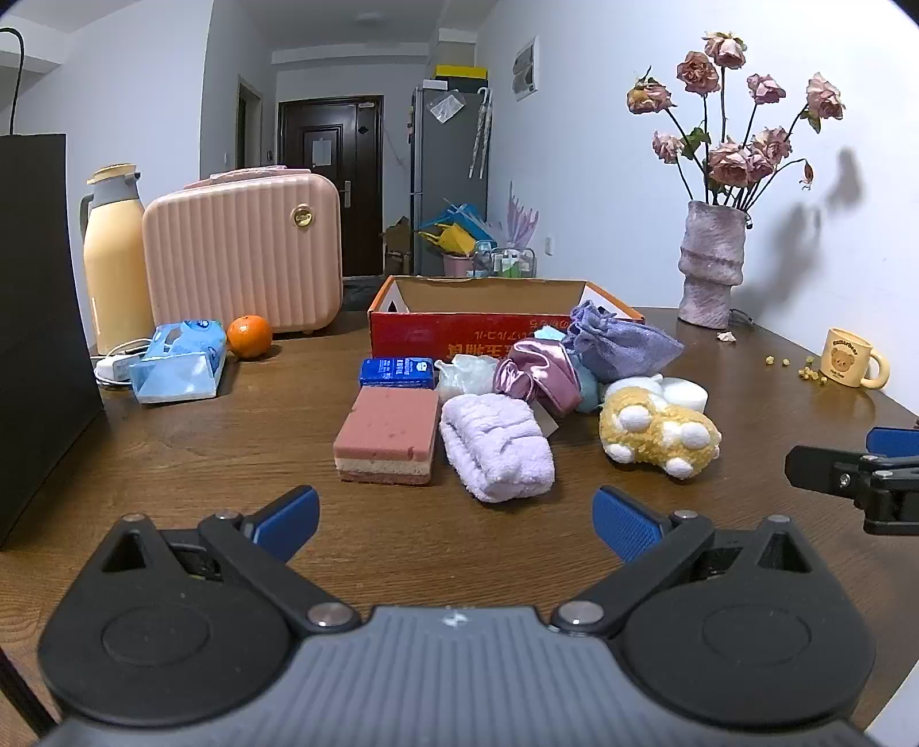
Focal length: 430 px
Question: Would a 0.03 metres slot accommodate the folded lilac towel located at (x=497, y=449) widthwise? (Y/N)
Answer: N.

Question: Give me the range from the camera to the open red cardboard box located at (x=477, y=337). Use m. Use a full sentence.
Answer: Seen from the camera, the open red cardboard box located at (x=477, y=337) lies at a depth of 0.474 metres.

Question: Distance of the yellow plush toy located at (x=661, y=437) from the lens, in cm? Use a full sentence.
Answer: The yellow plush toy located at (x=661, y=437) is at a depth of 29.8 centimetres.

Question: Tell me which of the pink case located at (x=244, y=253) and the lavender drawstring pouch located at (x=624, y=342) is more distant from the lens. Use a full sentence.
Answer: Comparing how far the pink case located at (x=244, y=253) and the lavender drawstring pouch located at (x=624, y=342) are from the camera, the farther is the pink case.

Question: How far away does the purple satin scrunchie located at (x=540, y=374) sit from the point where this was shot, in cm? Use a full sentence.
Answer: Looking through the camera, the purple satin scrunchie located at (x=540, y=374) is about 32.7 centimetres away.

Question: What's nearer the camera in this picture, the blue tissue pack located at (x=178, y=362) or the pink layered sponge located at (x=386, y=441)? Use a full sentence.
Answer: Depth-wise, of the blue tissue pack located at (x=178, y=362) and the pink layered sponge located at (x=386, y=441), the nearer is the pink layered sponge.

